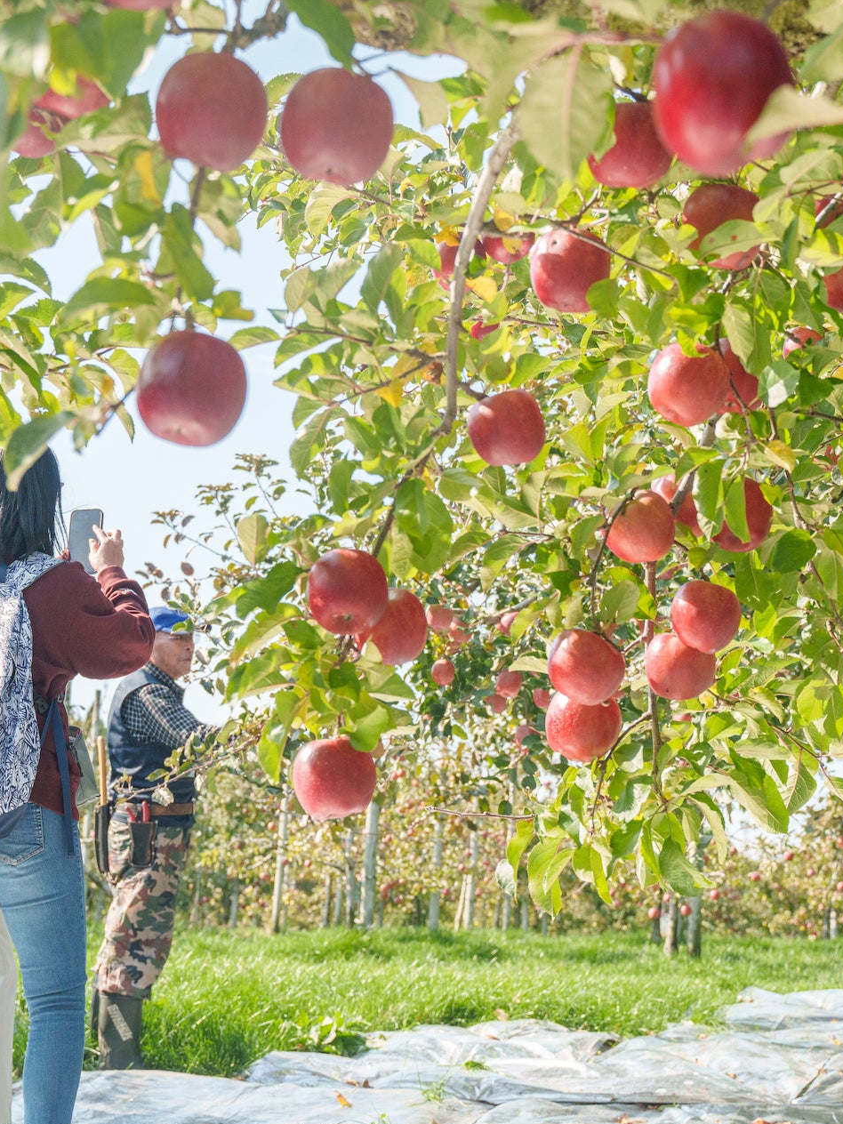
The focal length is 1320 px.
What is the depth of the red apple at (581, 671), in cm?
197.9
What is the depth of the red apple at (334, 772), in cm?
177.1
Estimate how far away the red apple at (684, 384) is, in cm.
189.5
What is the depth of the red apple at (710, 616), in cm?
198.9
